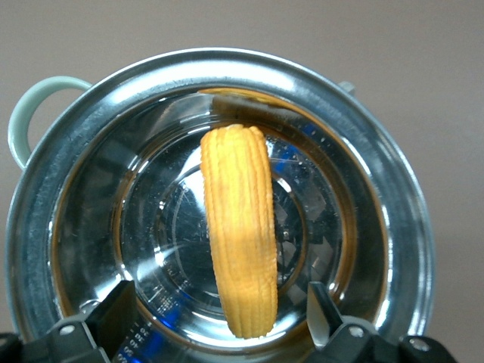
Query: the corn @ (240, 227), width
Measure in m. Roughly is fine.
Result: about 0.04 m
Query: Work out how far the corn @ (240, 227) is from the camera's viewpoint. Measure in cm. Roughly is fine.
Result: about 18 cm
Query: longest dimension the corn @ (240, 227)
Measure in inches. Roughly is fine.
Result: about 6 in
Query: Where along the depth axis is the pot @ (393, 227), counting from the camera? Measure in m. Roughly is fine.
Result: about 0.16 m
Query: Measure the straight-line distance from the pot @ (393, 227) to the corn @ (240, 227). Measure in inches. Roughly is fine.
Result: about 3 in
